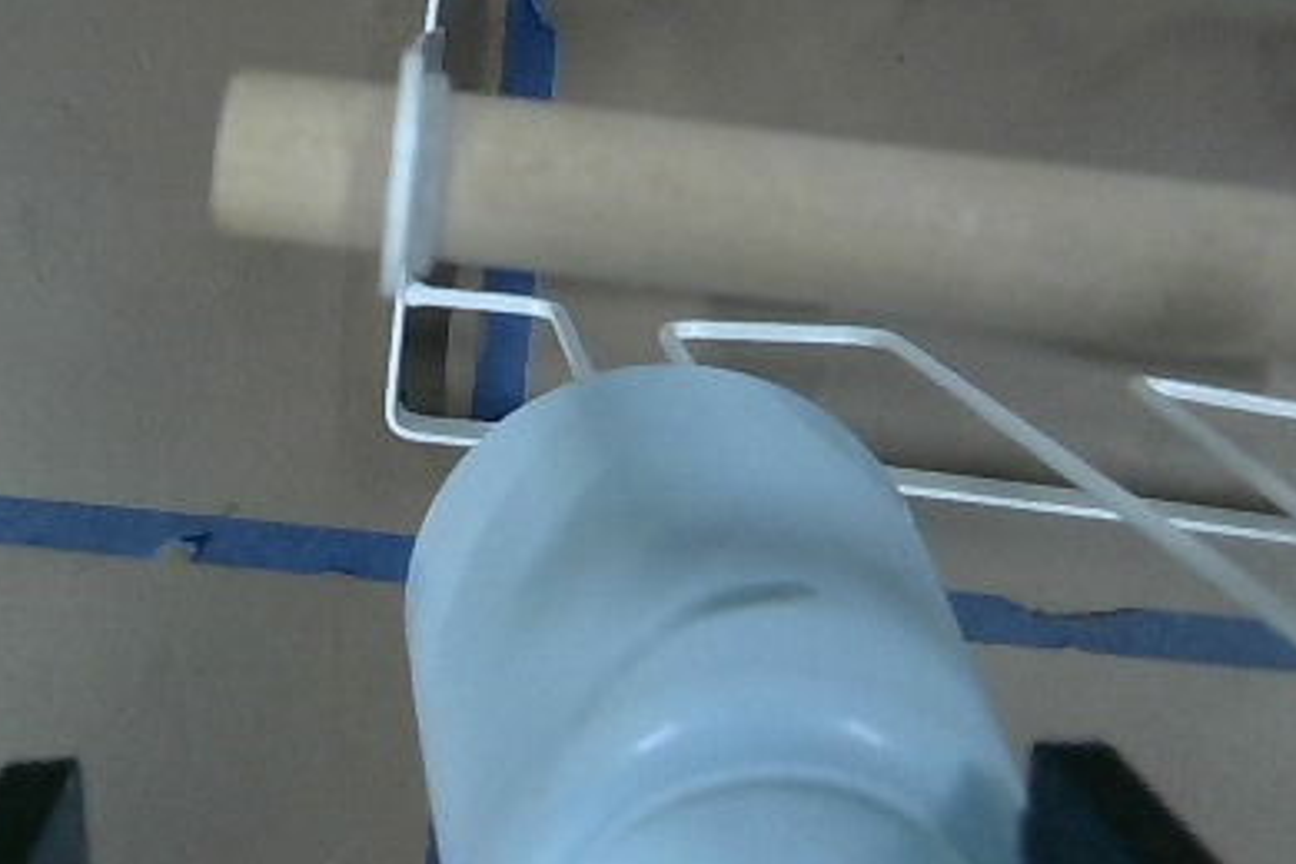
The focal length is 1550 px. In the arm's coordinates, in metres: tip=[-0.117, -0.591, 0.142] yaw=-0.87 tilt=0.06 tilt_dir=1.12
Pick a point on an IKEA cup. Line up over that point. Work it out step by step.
IKEA cup: pixel (692, 696)
Going straight down, the gripper lands at: (545, 785)
Error right in the picture: about 0.014 m
Error up in the picture: about 0.013 m
Picture right, in the arm's axes = (cos(yaw), sin(yaw)) = (cos(-0.87), sin(-0.87)) = (0.645, -0.764)
Picture up, in the arm's axes = (-sin(yaw), cos(yaw)) = (0.764, 0.645)
Move = error right * picture right + error up * picture up = 0.014 * (0.645, -0.764) + 0.013 * (0.764, 0.645) = (0.019, -0.002) m
Target = tip + move = (-0.117, -0.591) + (0.019, -0.002) = (-0.098, -0.593) m
Distance to move = sqrt(0.019^2 + (-0.002)^2) = 0.019 m
Already lined up (within 0.02 m)? 0.019 < 0.02, so yes
